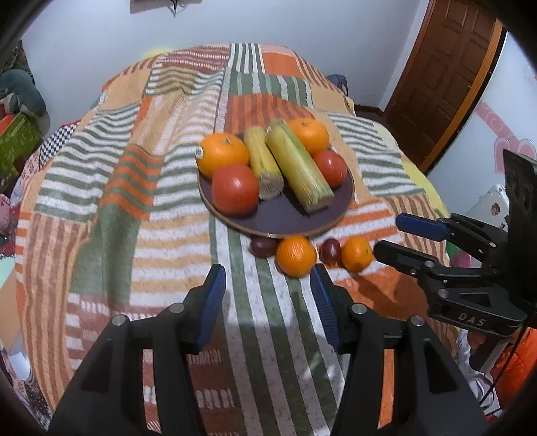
Q: A puck slides from the striped patchwork cloth seen at [116, 232] horizontally toward the left border of the image. Will it go over the image's central vertical line? Format: JSON
A: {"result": "no"}
Q: If y coordinates were measured upward from the bottom edge of the photo, which of the red tomato seen at [235, 185] or the small orange fruit seen at [295, 252] would have the larger y? Format: JSON
A: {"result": "the red tomato"}
